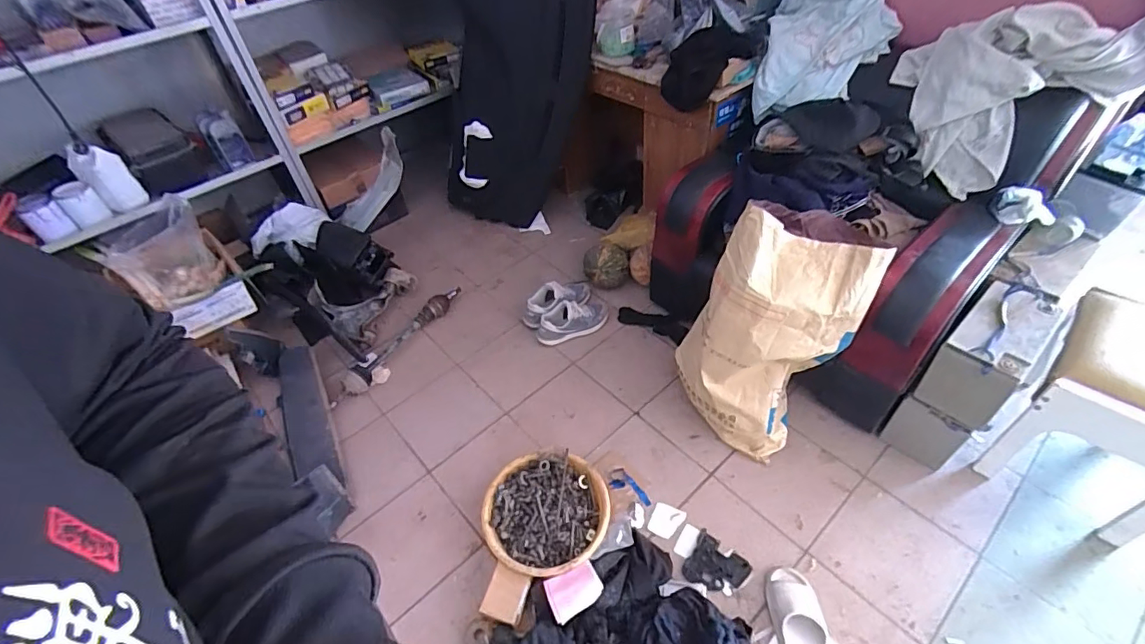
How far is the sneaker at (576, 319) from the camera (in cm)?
193.3
